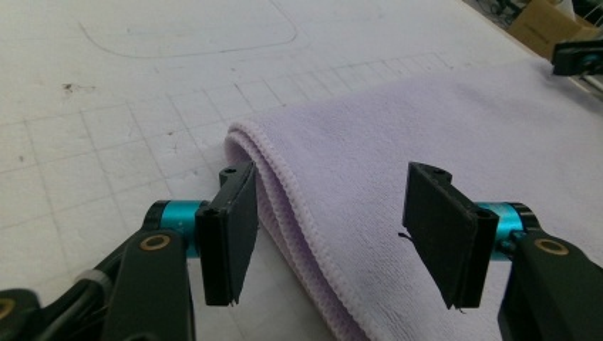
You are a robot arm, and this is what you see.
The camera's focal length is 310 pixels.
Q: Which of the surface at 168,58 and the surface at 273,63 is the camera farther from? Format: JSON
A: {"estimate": "surface at 273,63"}
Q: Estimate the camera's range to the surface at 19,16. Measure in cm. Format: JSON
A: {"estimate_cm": 16.1}
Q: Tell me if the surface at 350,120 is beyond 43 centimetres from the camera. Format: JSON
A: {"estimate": false}
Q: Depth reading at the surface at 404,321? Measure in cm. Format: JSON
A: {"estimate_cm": 9.8}
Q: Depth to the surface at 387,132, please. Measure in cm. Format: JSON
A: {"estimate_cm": 19.1}
